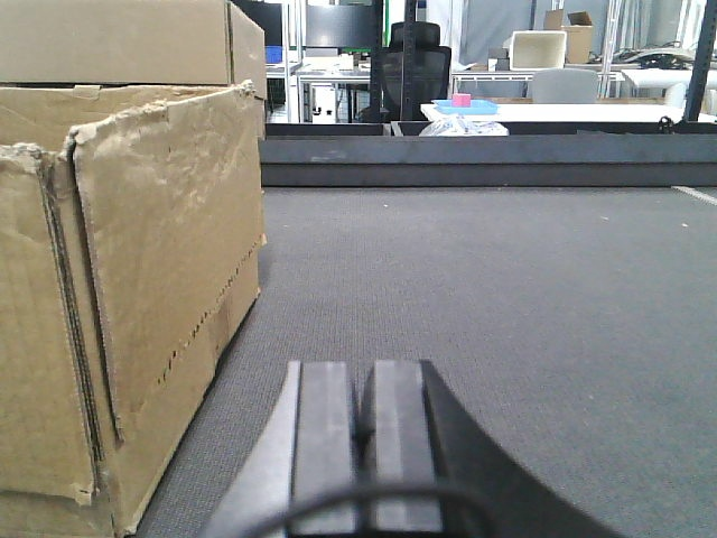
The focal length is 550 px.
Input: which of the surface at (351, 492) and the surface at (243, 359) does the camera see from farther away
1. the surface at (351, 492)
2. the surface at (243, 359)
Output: 2.
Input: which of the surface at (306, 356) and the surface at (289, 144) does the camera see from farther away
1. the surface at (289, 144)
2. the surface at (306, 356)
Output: 1.
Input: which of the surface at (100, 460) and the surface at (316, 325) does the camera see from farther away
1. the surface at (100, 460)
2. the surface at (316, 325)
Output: 2.
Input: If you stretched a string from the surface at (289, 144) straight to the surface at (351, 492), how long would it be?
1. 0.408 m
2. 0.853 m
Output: 2.
